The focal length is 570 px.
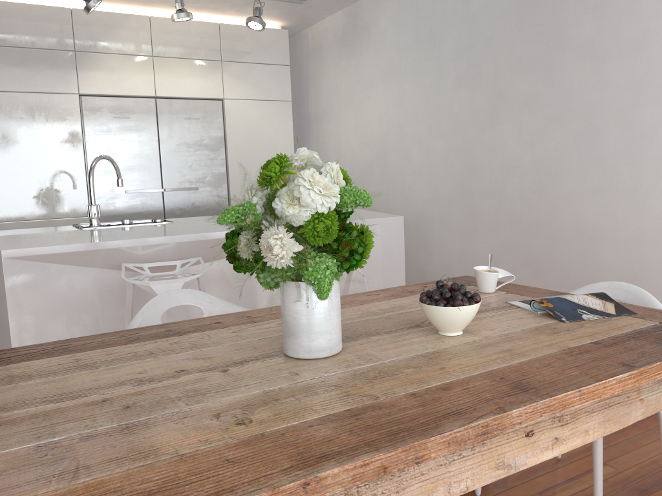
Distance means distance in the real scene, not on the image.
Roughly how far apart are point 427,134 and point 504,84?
0.74 metres

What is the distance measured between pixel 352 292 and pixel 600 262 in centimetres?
133

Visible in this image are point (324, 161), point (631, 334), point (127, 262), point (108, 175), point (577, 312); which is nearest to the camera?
point (631, 334)

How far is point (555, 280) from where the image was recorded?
124 inches

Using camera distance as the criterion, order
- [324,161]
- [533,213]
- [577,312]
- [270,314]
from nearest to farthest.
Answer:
[577,312] < [270,314] < [533,213] < [324,161]

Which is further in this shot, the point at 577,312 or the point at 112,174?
the point at 112,174

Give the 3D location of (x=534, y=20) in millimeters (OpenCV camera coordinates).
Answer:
(1104, -1234, 3112)

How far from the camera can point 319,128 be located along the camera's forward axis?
528 centimetres

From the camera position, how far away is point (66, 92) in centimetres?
423

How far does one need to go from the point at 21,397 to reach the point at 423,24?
3.56m

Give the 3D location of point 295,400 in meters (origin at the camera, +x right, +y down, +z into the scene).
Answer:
(-0.06, 0.26, 0.99)

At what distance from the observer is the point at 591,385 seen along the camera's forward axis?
3.29 ft

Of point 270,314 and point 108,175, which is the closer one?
point 270,314

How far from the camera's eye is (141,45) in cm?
446

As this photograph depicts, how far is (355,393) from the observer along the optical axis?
3.31 feet

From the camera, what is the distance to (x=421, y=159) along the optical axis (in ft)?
13.3

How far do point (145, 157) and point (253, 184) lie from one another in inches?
145

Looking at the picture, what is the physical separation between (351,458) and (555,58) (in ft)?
9.30

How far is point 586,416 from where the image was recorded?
1085 mm

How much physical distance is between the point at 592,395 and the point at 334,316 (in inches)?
20.2

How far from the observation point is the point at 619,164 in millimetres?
2769

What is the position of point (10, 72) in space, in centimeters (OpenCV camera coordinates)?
(-226, -124, 404)

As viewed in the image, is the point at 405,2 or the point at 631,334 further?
the point at 405,2
